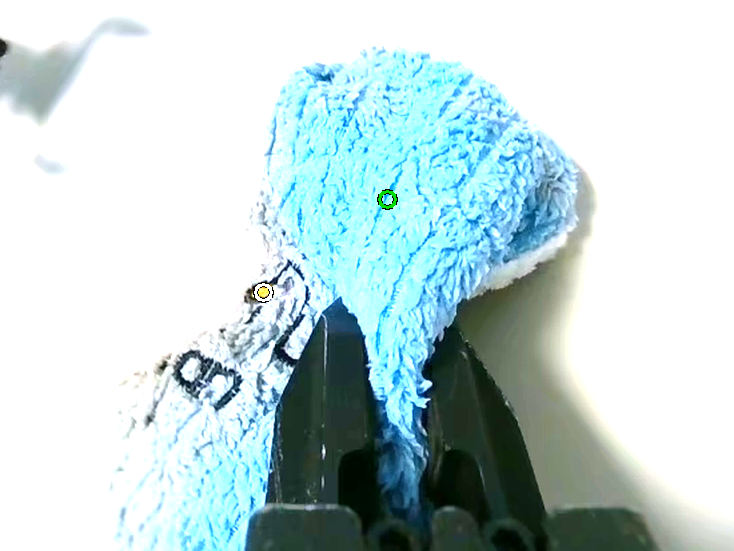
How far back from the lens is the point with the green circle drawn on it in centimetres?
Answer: I'd say 10.5 centimetres.
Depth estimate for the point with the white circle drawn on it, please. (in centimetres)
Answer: Its depth is about 12.9 centimetres.
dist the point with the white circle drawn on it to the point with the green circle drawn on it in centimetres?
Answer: approx 4.2 centimetres
